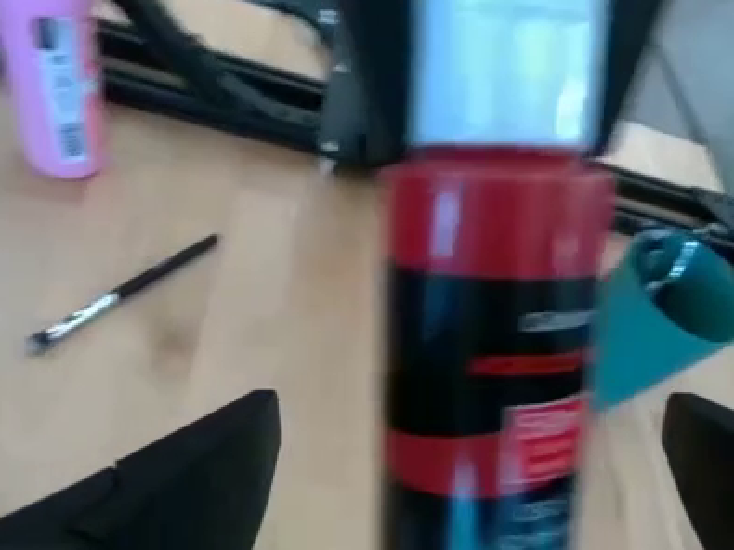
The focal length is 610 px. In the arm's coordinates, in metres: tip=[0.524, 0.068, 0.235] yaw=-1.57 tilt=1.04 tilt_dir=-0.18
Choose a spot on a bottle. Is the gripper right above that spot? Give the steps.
Bottle: pixel (493, 413)
Going straight down, the gripper lands at: (481, 417)
Gap right in the picture ≈ -0.008 m
Gap up in the picture ≈ -0.013 m
Picture right, in the arm's axes = (cos(yaw), sin(yaw)) = (cos(-1.57), sin(-1.57)) = (0.001, -1.000)
Picture up, in the arm's axes = (-sin(yaw), cos(yaw)) = (1.000, 0.001)
Move = gap right * picture right + gap up * picture up = -0.008 * (0.001, -1.000) + (-0.013) * (1.000, 0.001) = (-0.013, 0.008) m
New position = tip + move = (0.524, 0.068) + (-0.013, 0.008) = (0.511, 0.076) m
Length of the move = sqrt((-0.013)^2 + 0.008^2) = 0.015 m
Lined up (within 0.02 m)? 0.015 < 0.02, so yes
